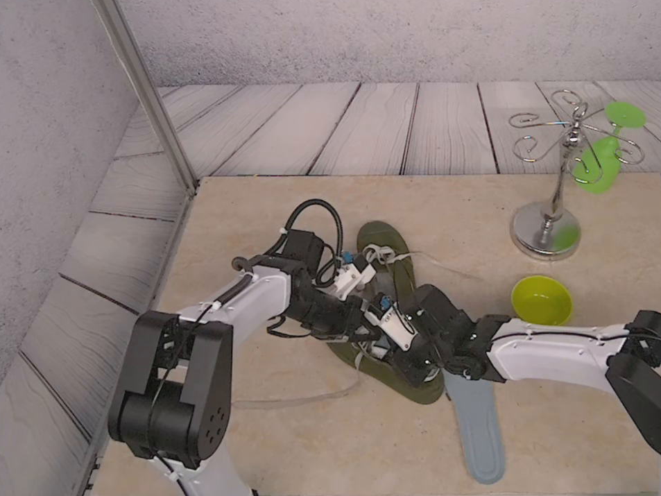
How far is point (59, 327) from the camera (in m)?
0.809
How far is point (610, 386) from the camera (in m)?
0.498
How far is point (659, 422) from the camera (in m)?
0.488
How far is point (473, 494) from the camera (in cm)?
80.3
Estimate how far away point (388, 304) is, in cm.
80.1
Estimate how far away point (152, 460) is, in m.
0.514
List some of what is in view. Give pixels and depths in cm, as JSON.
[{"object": "grey-blue insole", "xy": [476, 402], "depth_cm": 89.0}, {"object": "green plastic wine glass", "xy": [603, 170], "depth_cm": 102.5}, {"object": "chrome cup holder stand", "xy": [546, 232], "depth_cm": 112.0}, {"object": "lime green bowl", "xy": [544, 301], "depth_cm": 98.7}]
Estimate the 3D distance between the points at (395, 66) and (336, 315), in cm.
52.3
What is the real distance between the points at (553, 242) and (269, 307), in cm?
69.8
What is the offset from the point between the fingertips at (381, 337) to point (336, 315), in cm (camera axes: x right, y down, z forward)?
-6.6, -5.0, -7.3
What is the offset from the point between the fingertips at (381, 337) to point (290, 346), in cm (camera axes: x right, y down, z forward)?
-17.3, 3.6, 8.5
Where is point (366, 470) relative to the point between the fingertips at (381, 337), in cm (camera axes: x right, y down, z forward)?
-2.1, 19.7, -5.7
